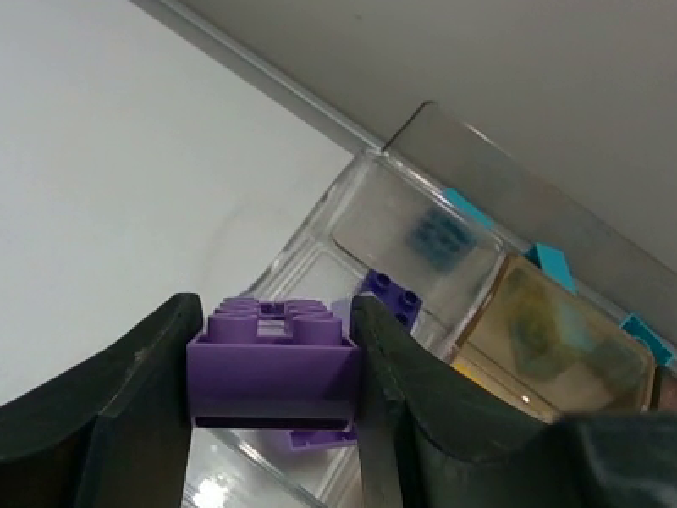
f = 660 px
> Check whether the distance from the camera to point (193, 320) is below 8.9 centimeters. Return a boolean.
false
